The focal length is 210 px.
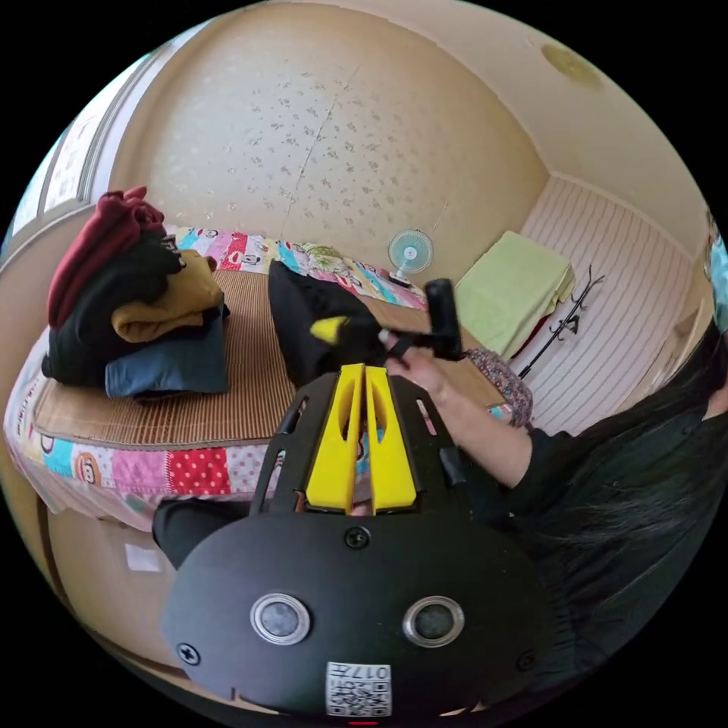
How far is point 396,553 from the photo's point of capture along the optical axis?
4.3 centimetres

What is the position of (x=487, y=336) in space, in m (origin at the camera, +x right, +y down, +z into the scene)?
(1.544, -0.446, 2.448)

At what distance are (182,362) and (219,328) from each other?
16.0 cm

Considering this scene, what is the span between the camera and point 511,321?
2.194 metres

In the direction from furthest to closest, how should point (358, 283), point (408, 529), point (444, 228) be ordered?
point (444, 228) > point (358, 283) > point (408, 529)

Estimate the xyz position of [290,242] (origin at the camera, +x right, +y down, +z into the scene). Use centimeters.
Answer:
(-67.8, -115.0, 164.1)

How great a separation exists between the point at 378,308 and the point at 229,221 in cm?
148.2

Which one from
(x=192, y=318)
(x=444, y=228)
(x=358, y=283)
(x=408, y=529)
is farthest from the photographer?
(x=444, y=228)

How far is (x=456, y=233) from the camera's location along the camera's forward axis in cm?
214.5

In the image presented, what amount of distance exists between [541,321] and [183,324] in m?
3.381

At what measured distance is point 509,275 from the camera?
2187mm

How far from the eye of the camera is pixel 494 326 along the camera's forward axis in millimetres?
2373

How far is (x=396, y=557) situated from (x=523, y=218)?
3932 millimetres

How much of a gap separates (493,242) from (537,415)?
2563 millimetres

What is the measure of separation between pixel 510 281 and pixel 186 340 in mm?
3031

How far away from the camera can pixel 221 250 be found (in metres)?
1.050

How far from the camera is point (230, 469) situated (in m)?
0.352

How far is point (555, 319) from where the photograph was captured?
210.0cm

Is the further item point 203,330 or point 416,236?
point 416,236

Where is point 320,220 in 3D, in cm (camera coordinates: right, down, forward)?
(-40.5, -133.8, 160.1)

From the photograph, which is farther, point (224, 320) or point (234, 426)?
point (224, 320)

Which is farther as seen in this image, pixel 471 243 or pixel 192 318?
pixel 471 243

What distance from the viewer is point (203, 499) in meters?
0.314
